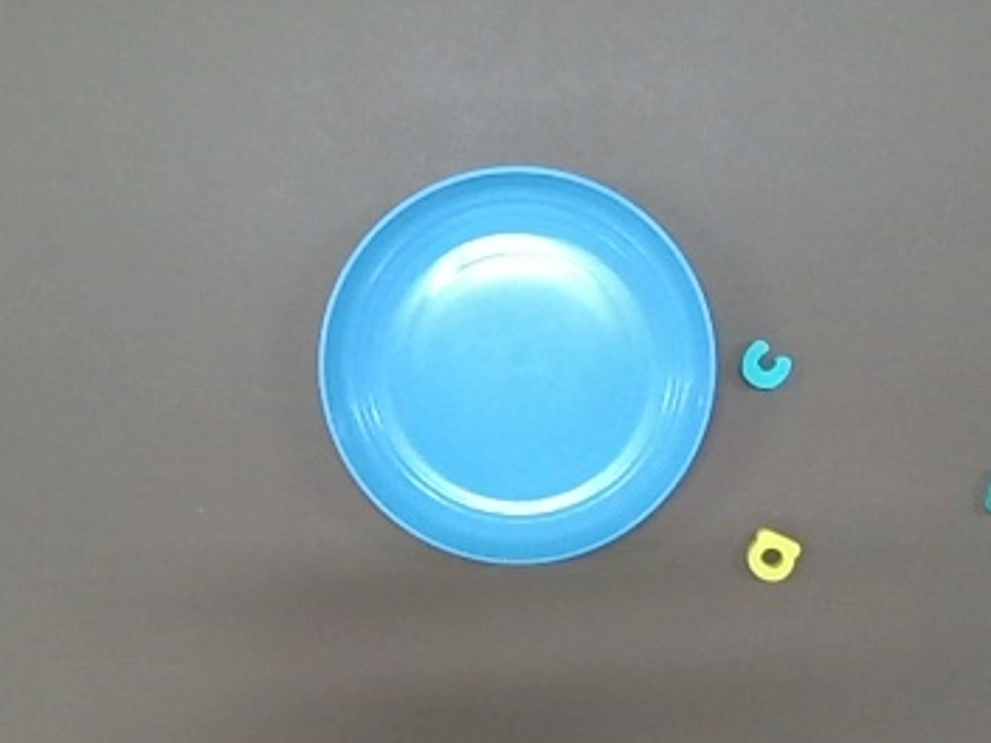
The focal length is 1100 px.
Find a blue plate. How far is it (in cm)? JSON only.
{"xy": [513, 361], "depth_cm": 56.5}
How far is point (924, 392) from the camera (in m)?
0.565
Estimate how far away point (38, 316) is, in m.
0.572
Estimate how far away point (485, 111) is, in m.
0.546
